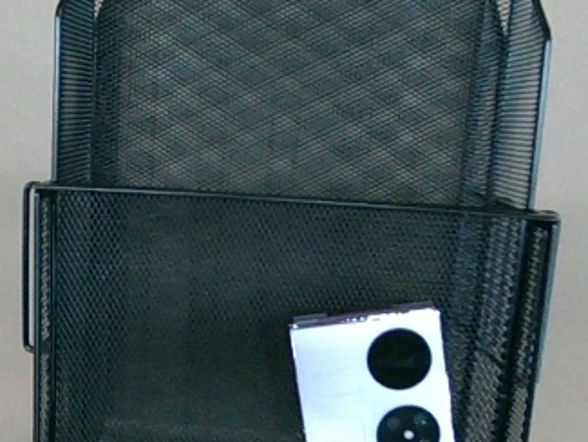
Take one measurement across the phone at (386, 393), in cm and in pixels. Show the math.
True size ≈ 7.6 cm
Edges: (298, 403), (449, 386)
Size in the image = √((449 - 298)² + (403 - 386)²) = 152 px
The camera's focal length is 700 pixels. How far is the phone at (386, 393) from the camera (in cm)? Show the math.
Distance from the camera = focal length × true size / size in the image = 700 × 7.6 / 152 = 35.0 cm
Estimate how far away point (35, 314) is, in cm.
35.5
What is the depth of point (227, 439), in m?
0.51
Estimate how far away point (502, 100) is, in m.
0.40
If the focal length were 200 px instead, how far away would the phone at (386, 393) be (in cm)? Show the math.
Distance from the camera = focal length × true size / size in the image = 200 × 7.6 / 152 = 10.0 cm
